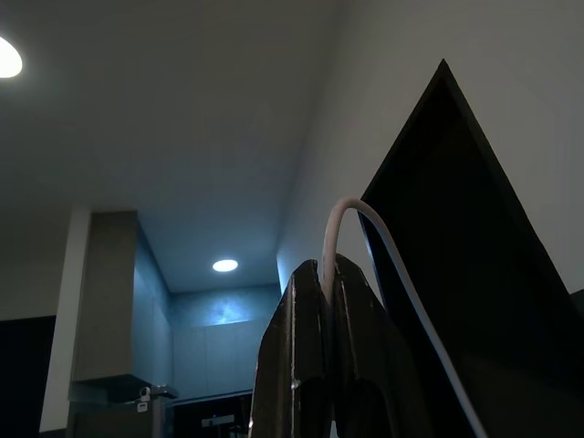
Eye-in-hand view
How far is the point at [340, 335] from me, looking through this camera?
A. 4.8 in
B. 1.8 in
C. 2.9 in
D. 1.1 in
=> C
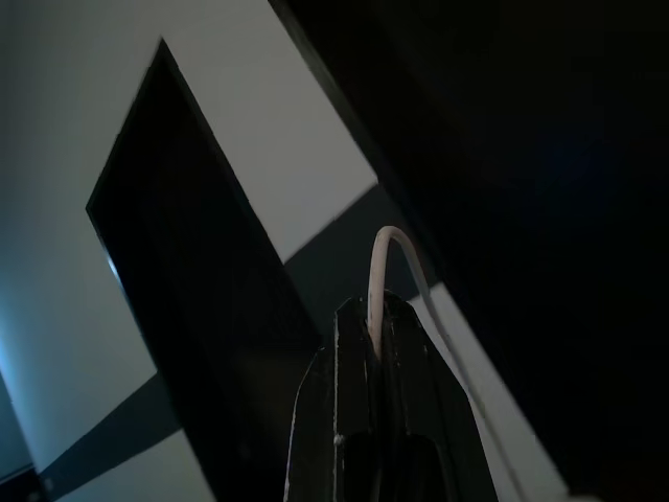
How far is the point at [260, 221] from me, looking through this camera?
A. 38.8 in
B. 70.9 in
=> A
